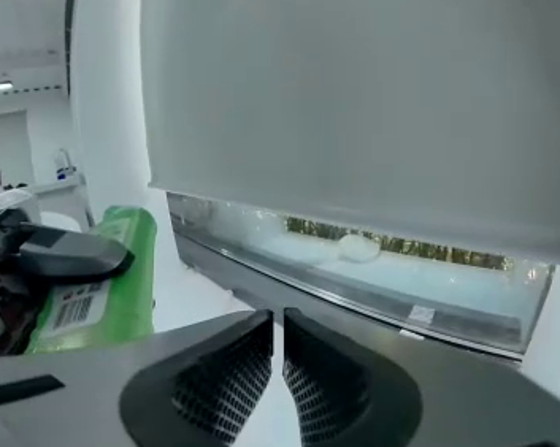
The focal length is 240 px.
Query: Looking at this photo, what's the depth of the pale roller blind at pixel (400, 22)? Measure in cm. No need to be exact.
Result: approximately 13 centimetres
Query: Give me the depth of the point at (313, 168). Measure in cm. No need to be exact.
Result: approximately 24 centimetres
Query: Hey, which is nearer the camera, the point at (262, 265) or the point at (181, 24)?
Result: the point at (181, 24)
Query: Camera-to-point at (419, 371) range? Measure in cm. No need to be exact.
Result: approximately 32 centimetres
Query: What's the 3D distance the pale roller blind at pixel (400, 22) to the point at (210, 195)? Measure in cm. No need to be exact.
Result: approximately 37 centimetres
